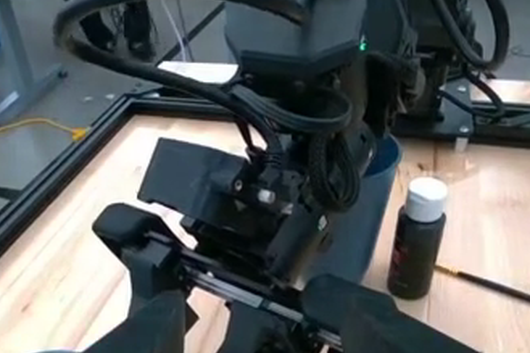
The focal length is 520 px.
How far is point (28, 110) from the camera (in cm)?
275.1
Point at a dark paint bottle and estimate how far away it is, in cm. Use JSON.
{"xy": [419, 218], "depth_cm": 37.1}
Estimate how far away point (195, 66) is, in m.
0.822
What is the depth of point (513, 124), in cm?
57.0
